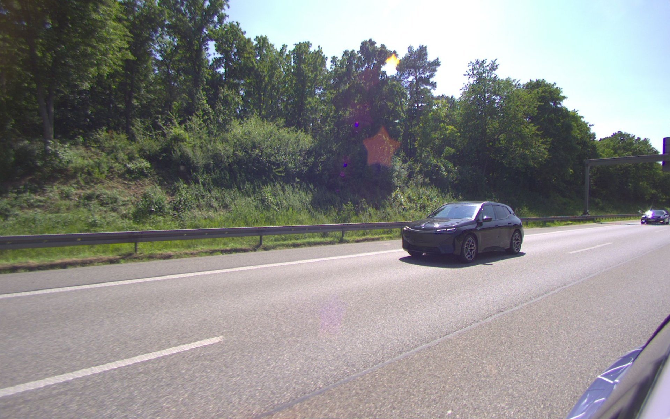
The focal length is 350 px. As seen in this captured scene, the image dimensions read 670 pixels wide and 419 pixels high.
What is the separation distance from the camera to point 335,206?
66.7 ft

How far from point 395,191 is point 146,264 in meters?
19.3

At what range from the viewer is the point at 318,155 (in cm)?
2289

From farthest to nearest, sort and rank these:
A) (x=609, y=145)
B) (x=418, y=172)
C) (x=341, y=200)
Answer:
(x=609, y=145), (x=418, y=172), (x=341, y=200)

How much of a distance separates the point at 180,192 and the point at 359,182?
12462 millimetres

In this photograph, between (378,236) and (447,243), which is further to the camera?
(378,236)

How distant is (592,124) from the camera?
58.8 m

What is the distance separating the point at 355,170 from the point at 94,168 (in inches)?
610

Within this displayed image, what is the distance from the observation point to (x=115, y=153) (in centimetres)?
1633

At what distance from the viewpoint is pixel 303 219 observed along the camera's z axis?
17.5 meters

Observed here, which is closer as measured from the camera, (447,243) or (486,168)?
(447,243)

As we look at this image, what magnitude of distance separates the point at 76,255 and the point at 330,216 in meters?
12.2

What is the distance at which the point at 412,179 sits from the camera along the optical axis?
1208 inches

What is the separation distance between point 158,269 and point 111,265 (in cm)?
154

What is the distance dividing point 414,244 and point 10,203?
13.7m

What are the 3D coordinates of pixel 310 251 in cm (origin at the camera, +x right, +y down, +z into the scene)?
(-67, 146, 1143)

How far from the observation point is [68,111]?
22.2m

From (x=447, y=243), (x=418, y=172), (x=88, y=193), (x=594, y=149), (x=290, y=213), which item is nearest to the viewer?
(x=447, y=243)

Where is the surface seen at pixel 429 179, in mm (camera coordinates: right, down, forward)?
(9181, -2340, 32098)

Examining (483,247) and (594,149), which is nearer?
(483,247)

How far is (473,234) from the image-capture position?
376 inches

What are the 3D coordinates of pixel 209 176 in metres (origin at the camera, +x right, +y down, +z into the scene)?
(-6.33, -1.46, 18.14)

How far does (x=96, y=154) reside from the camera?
53.7 feet
